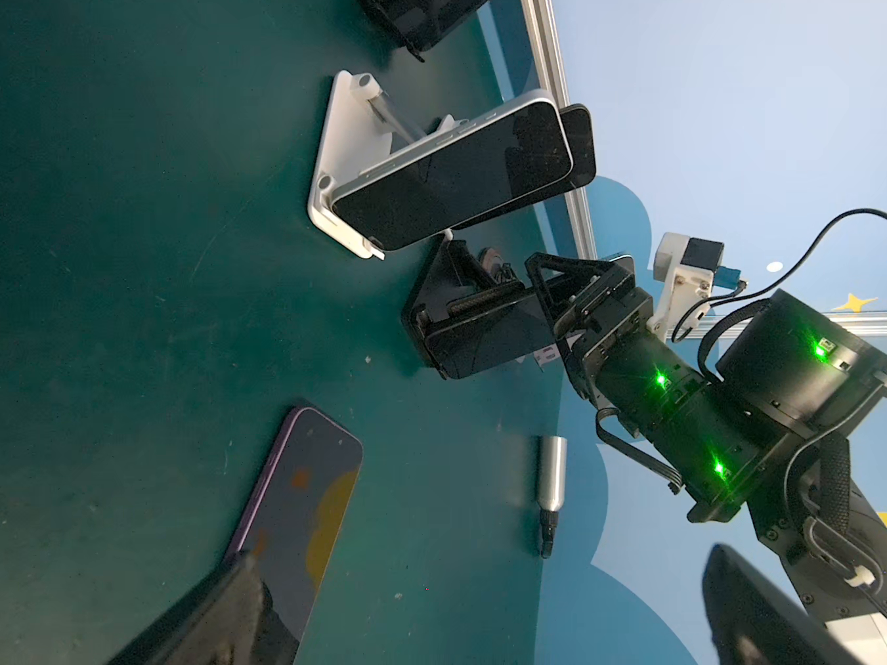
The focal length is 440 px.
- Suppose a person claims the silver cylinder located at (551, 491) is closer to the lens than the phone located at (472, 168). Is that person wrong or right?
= wrong
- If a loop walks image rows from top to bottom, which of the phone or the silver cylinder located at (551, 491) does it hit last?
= the silver cylinder
